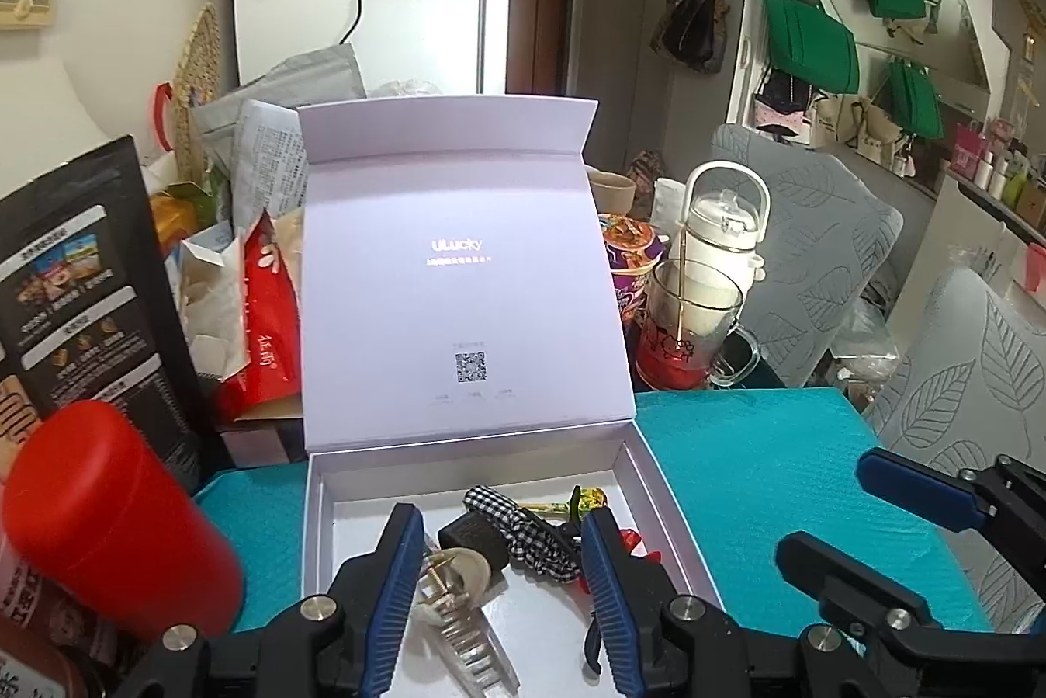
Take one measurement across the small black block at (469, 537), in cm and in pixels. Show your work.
True size ≈ 4.3 cm
Edges: (449, 523), (508, 564)
Size in the image = sqrt((508 - 449)^2 + (564 - 523)^2) = 72 px
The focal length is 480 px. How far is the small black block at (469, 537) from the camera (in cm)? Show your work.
Distance = focal length * true size / size in the image = 480 * 4.3 / 72 = 28.7 cm
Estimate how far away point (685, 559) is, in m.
0.259
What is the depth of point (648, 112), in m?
2.283
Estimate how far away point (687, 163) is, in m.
1.950
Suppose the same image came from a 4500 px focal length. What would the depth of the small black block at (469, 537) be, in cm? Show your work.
Distance = focal length * true size / size in the image = 4500 * 4.3 / 72 = 268.8 cm
